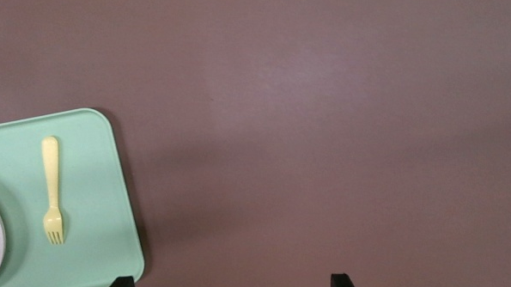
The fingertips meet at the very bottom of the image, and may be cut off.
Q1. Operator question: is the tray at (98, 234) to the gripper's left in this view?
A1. Yes

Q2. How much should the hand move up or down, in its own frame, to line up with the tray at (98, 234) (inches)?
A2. Move the gripper 3.5 in down.

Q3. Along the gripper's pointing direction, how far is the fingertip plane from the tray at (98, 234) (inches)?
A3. 12.4 in from the fingertips.

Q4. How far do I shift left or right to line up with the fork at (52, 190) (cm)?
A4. Just about 27.6 cm left.

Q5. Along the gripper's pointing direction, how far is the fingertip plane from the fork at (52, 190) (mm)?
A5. Around 311 mm forward.

